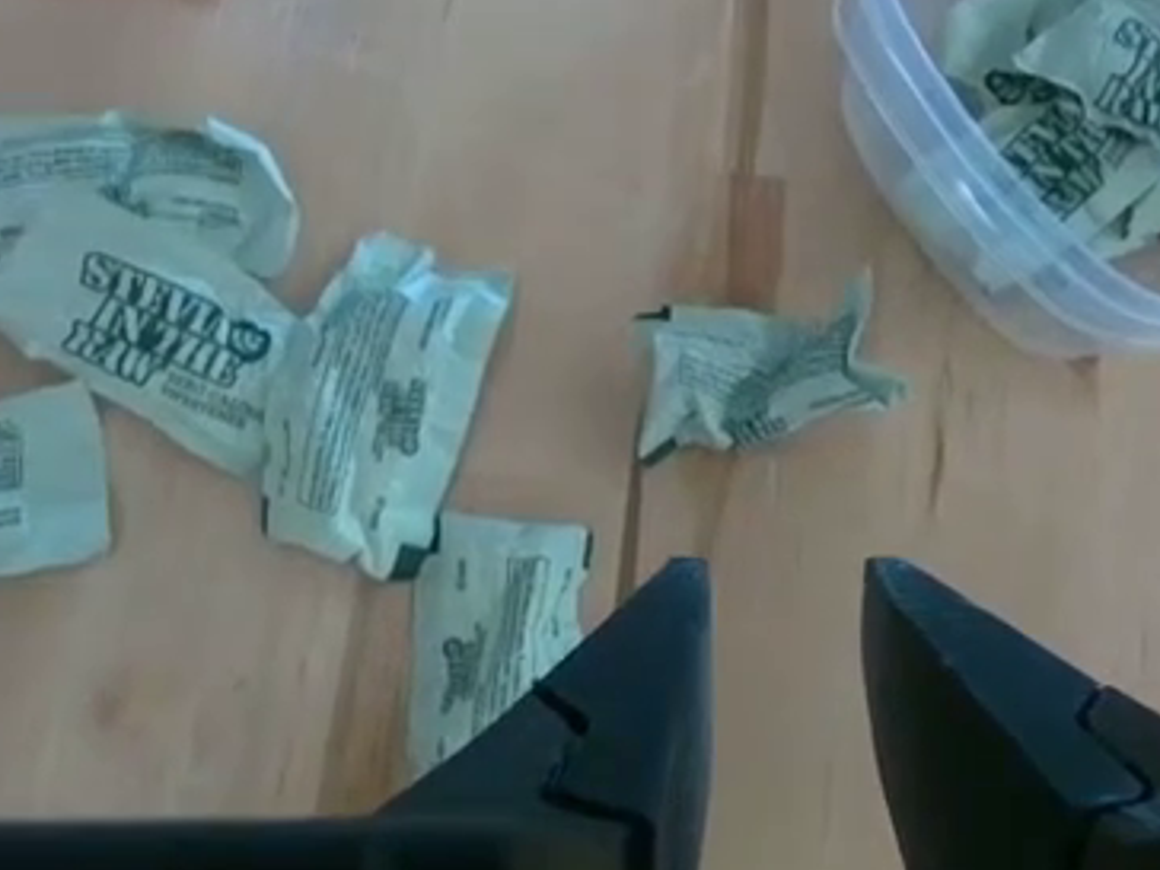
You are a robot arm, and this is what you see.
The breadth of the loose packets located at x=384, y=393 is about 3.1 cm.
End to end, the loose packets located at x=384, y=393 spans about 5.5 cm.
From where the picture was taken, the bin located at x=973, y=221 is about 15.9 cm away.
